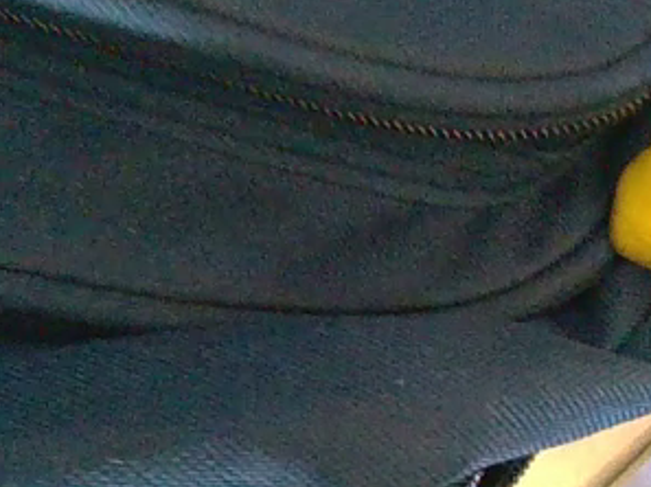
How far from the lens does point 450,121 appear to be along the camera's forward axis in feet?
0.405

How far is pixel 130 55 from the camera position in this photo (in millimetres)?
117

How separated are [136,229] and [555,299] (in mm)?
63

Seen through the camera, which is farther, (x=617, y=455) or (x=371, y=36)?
(x=617, y=455)

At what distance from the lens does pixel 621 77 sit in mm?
126

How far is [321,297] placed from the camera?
123 millimetres

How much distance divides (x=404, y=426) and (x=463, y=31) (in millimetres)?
55

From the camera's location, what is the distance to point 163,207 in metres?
0.120

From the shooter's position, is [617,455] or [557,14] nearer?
[557,14]

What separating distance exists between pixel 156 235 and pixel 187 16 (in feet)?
0.093

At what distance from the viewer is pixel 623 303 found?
5.04 inches

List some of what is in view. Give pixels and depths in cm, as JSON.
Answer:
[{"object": "student bag", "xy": [183, 119], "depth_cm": 12.2}]

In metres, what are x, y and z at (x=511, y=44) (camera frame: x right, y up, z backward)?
(0.026, 0.028, -0.123)

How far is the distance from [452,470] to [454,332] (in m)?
0.019

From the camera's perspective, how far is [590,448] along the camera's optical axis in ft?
0.657

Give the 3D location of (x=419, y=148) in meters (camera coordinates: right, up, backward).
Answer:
(0.014, 0.014, -0.127)

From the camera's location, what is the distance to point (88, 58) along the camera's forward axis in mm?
118
